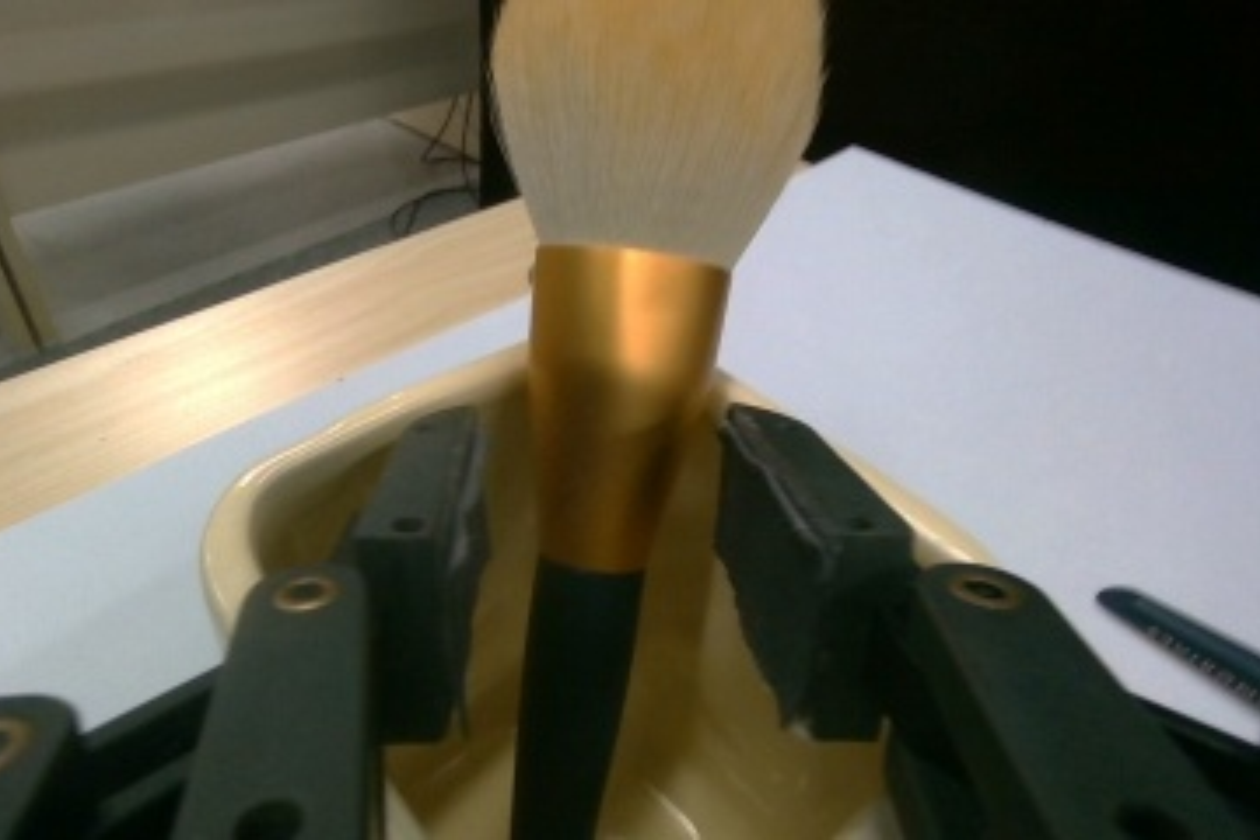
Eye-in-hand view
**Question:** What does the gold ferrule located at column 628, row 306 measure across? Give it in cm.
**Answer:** The gold ferrule located at column 628, row 306: about 1.9 cm.

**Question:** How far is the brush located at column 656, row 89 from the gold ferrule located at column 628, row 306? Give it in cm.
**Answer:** That's roughly 2.3 cm.

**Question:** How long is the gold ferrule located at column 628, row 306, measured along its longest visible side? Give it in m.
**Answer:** Around 0.037 m long.

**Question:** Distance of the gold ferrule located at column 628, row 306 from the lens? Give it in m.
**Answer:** Estimated at 0.084 m.

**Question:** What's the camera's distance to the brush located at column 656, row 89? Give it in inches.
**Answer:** That's 3.1 in.

